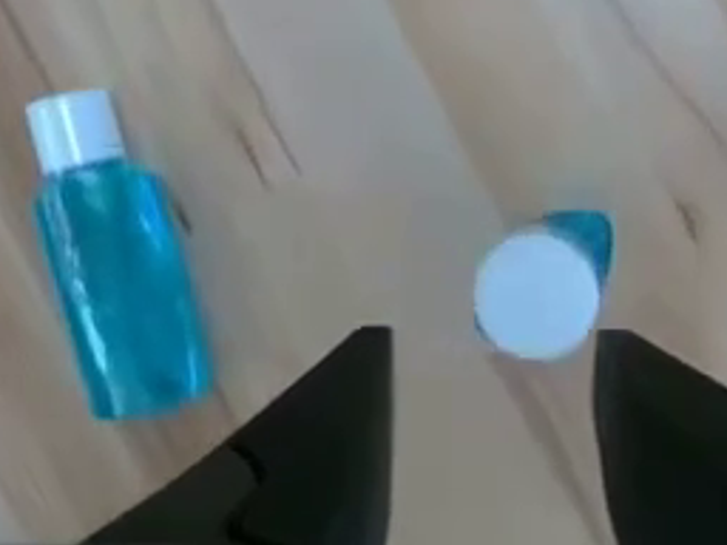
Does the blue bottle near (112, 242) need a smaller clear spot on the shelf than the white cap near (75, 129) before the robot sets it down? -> no
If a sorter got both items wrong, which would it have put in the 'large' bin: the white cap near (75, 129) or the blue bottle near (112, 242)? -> the white cap
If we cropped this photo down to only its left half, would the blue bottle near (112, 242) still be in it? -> yes
